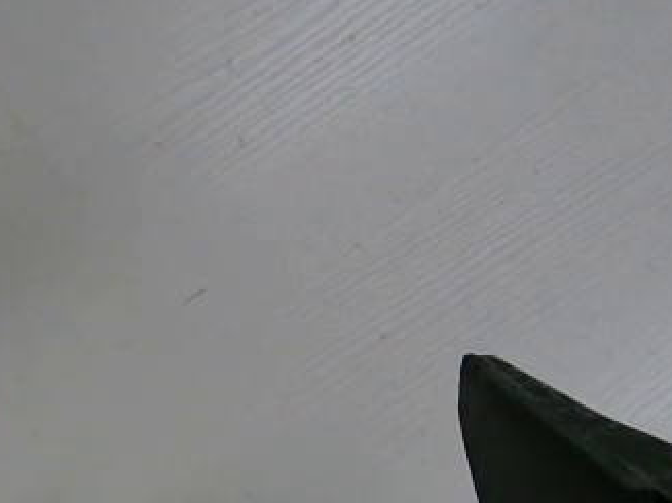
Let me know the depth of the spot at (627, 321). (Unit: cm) Approximately 36.1 centimetres.
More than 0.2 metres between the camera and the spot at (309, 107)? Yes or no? yes
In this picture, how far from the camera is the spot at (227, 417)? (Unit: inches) Approximately 13.1 inches.
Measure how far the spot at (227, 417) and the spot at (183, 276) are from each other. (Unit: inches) About 2.4 inches.
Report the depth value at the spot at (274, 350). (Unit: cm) It's about 33.7 centimetres away.
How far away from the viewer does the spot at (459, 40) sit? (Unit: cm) 35.3 centimetres or so.
